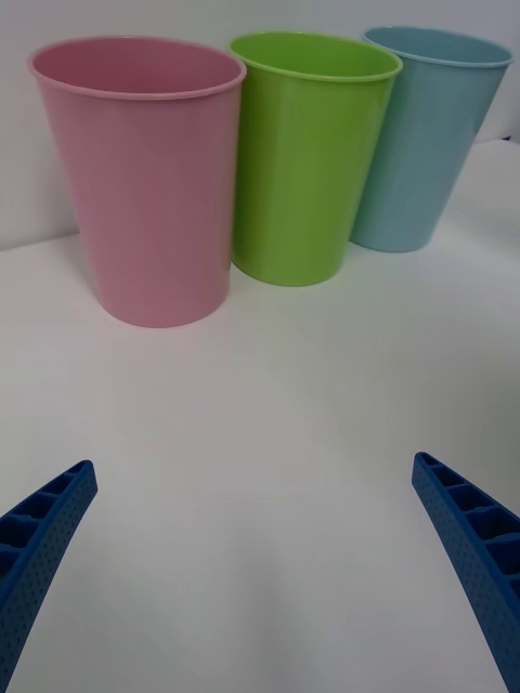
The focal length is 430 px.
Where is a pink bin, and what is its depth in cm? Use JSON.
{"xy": [145, 173], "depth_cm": 31.3}
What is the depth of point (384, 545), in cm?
28.2
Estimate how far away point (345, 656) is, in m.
0.234
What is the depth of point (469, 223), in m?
0.639
